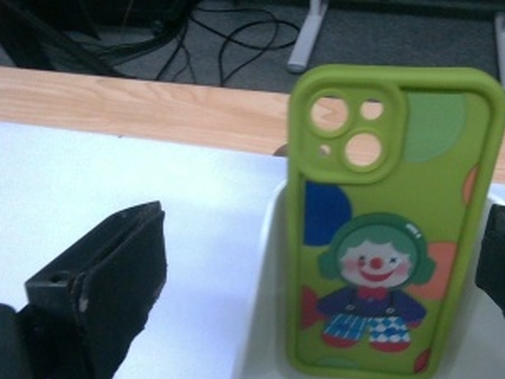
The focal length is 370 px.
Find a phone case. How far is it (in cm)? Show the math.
Pixel: (388, 201)
Endpoints: (289, 221), (477, 227)
Size in pixels = sqrt((477 - 289)**2 + (227 - 221)**2) = 188 px
Actual size ~ 7.4 cm
Depth = focal length * actual size / size in pixels = 370 * 7.4 / 188 = 14.6 cm
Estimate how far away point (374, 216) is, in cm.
14.7
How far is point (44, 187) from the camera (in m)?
0.281
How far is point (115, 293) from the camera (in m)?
0.070
